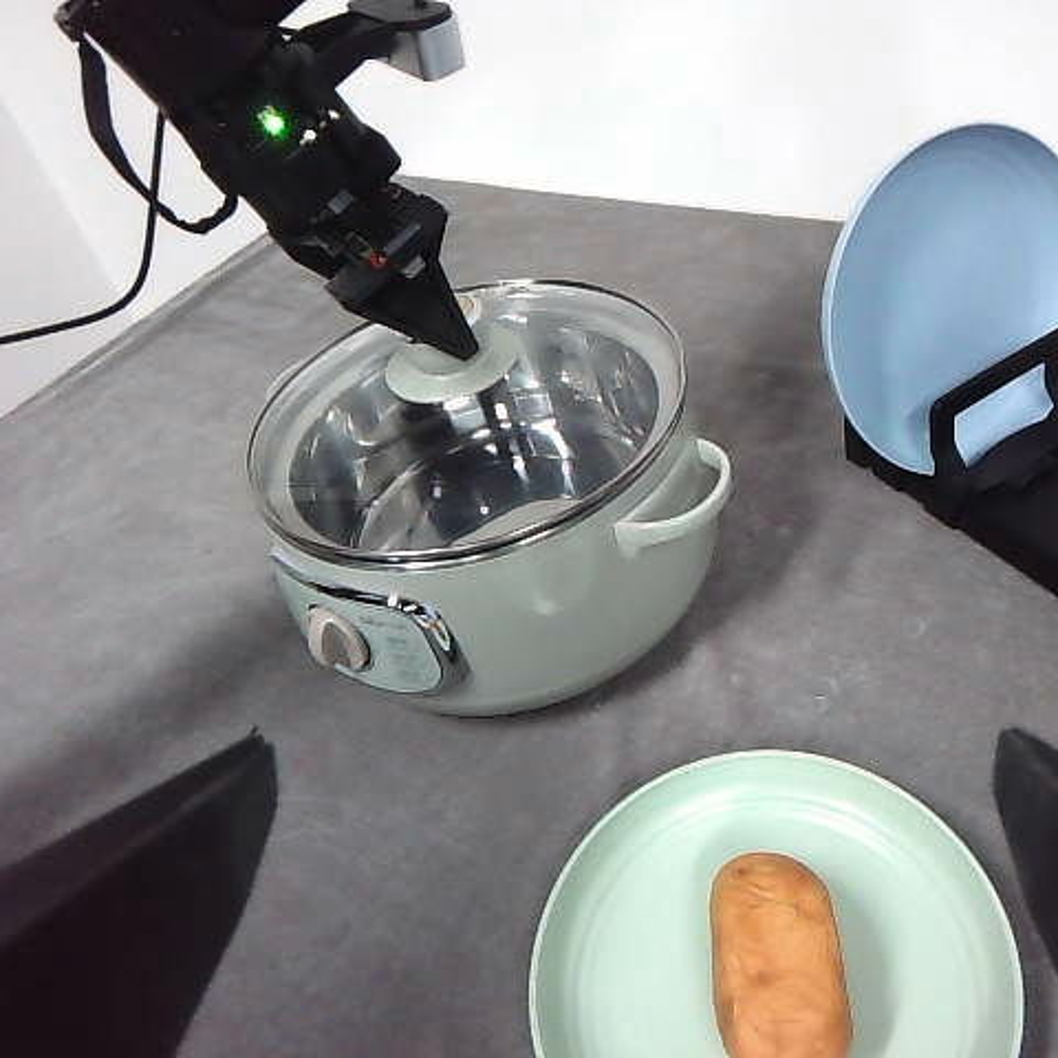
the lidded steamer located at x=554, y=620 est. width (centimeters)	22
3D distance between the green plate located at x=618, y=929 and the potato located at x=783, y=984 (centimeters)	9
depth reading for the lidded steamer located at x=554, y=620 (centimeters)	49
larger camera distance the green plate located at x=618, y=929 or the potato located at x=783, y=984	green plate
